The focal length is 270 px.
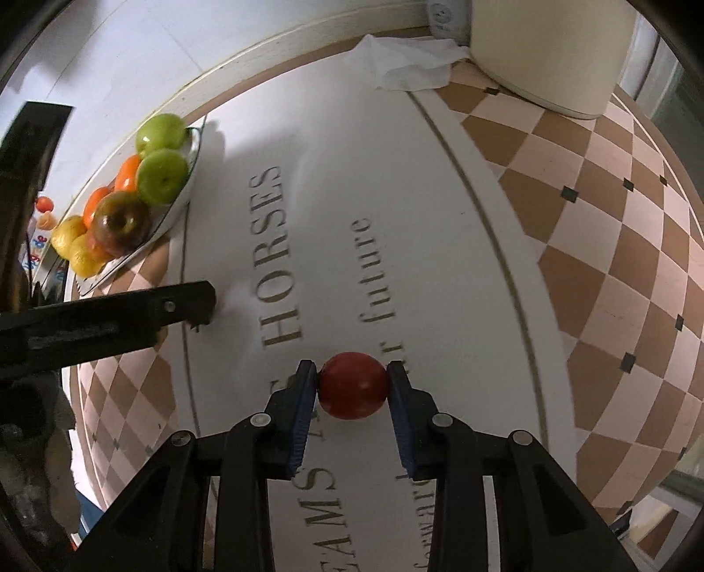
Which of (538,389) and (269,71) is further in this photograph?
(269,71)

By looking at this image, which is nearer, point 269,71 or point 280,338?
point 280,338

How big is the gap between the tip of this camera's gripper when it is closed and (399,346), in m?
0.031

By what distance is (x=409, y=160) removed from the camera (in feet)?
0.546

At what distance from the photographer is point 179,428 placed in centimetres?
16.8

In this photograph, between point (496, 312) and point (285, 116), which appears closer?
point (496, 312)

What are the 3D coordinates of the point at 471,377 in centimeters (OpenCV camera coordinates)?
(6.4, 4.2, 13.0)

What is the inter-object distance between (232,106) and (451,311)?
1.080ft

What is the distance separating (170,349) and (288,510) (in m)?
0.153

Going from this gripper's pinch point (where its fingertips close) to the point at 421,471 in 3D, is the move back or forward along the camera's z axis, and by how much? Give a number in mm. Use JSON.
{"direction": "back", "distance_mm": 65}

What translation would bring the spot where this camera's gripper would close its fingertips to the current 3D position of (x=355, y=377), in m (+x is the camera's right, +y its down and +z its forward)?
(0.001, -0.004, -0.019)

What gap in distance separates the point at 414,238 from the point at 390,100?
136 millimetres

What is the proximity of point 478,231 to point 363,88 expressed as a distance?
6.84 inches

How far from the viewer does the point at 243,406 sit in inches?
6.21

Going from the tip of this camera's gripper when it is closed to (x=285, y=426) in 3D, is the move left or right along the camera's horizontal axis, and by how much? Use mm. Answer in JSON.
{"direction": "left", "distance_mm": 21}

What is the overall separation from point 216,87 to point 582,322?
461mm

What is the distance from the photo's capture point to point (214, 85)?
0.811ft

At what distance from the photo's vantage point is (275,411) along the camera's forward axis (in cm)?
8.3

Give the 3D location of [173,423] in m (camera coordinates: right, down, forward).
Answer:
(-0.144, 0.102, 0.170)

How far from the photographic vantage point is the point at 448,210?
0.153 m

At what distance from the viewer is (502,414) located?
120 mm

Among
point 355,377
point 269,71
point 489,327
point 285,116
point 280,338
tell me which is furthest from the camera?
point 269,71

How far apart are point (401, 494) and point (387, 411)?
53 mm

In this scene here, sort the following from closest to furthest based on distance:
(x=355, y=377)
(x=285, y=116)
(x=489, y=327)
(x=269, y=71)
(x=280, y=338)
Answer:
(x=355, y=377) < (x=489, y=327) < (x=280, y=338) < (x=285, y=116) < (x=269, y=71)

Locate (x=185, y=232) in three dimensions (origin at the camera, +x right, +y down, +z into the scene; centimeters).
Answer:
(-14.8, -5.9, 20.7)

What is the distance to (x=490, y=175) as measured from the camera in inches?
5.91

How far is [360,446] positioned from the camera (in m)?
0.135
